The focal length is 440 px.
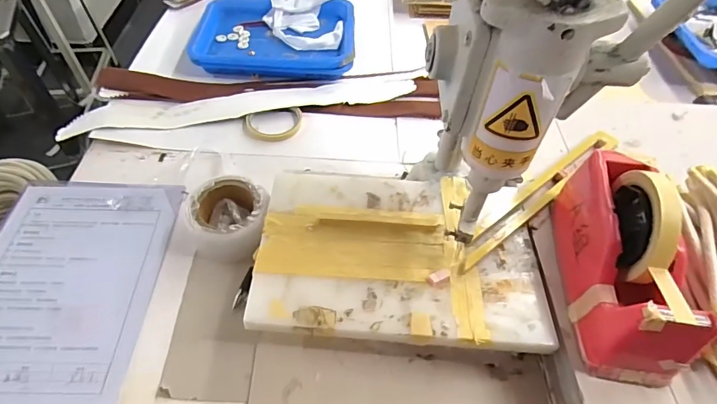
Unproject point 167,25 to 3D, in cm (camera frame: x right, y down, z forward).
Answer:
(-36.9, -34.1, 82.1)

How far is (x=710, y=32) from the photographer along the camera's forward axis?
80.3cm

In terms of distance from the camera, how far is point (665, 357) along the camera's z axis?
1.230ft

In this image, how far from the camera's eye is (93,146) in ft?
2.02

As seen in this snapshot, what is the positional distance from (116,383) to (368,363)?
0.835 feet

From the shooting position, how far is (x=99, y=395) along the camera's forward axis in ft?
1.36

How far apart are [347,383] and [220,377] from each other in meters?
0.13

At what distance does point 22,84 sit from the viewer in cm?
117.8

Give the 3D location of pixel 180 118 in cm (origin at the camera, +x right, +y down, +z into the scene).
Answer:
(-27.9, -13.0, 66.7)

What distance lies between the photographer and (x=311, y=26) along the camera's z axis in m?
0.81

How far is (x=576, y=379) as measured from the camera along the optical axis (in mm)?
406

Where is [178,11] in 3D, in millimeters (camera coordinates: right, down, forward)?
(-357, -378, 843)

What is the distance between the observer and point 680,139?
612 mm

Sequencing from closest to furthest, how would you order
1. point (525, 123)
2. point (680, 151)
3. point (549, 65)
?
point (549, 65) → point (525, 123) → point (680, 151)

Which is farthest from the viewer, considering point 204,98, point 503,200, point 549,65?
point 204,98

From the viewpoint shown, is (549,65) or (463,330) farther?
(463,330)

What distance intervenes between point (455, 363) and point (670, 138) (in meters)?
0.43

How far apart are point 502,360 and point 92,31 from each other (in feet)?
6.09

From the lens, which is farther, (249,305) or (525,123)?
(249,305)

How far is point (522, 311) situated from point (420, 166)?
22.0 centimetres

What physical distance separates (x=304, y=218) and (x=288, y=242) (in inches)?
1.44

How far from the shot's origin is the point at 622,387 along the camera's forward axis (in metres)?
0.40

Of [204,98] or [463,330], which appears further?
[204,98]
